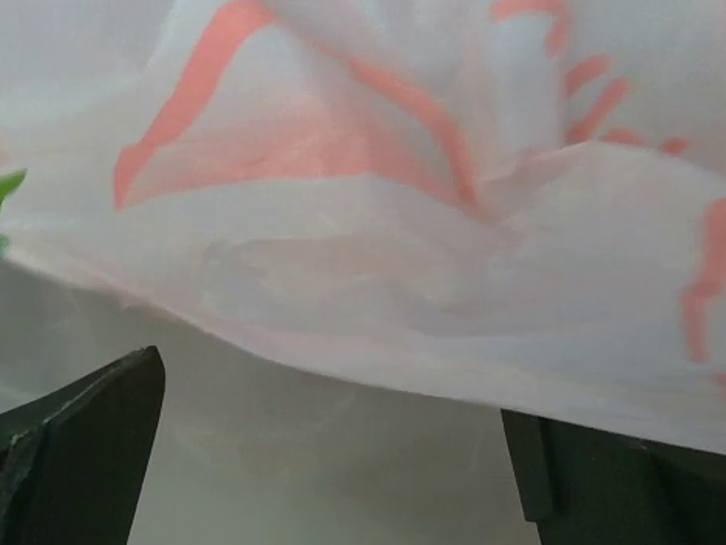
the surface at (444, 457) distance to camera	21.8 cm
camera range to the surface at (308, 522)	22.9 cm
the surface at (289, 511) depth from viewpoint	23.0 cm
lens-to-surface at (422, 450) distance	22.0 cm
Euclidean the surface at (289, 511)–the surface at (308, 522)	0.8 cm
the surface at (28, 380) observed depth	24.8 cm
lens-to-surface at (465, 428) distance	21.7 cm
